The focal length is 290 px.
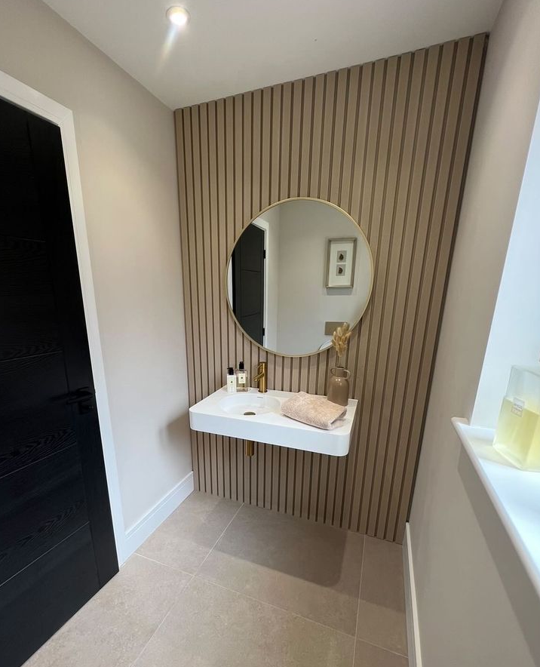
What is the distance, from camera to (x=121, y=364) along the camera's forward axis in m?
1.45

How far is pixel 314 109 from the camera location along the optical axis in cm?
141

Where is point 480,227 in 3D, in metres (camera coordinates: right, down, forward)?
(0.71, -0.36, 0.97)

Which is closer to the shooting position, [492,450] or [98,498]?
[492,450]

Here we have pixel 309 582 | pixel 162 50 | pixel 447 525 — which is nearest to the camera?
pixel 447 525

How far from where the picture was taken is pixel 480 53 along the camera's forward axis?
1.16 metres

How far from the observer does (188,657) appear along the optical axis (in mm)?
1162

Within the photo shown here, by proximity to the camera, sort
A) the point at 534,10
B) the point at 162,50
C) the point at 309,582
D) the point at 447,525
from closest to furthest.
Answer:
the point at 534,10 < the point at 447,525 < the point at 162,50 < the point at 309,582

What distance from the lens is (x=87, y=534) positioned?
52.6 inches

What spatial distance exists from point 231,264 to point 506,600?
1.63 metres

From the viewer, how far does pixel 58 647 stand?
1.18 meters

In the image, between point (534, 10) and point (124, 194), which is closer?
point (534, 10)

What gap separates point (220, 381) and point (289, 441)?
0.70 meters

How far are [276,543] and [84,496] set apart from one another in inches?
43.0

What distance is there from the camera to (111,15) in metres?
1.09

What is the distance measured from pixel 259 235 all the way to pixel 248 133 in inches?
20.3

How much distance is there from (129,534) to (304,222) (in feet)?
6.43

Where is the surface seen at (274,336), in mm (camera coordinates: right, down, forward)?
(25, 17, 1699)

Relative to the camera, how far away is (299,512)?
6.15 ft

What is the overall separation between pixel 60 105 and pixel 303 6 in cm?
98

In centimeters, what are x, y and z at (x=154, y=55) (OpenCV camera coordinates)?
(-51, -122, 127)

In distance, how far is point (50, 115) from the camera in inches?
42.8

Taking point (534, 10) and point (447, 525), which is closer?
point (534, 10)
